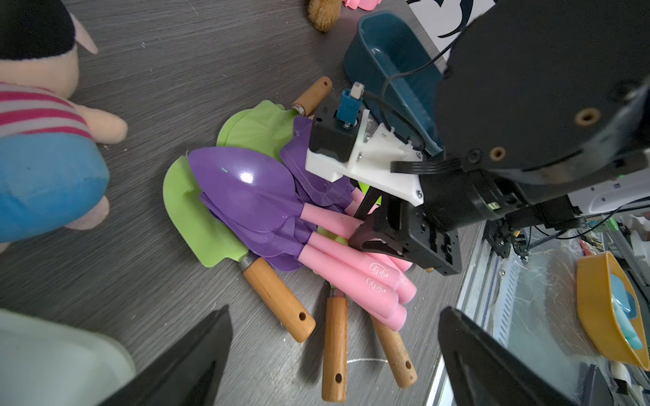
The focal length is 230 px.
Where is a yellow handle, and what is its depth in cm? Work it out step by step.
Position in the image: (260, 275)
Opposite edges: (251, 264), (309, 335)
Size in the image = √((309 - 251)² + (335 - 264)²) = 92 px
Actual size ≈ 7.7 cm
Distance = focal length · actual size / size in the image = 230 · 7.7 / 92 = 19.2 cm
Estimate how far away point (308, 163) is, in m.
0.171
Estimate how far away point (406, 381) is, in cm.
22.3
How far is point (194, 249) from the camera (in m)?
0.183
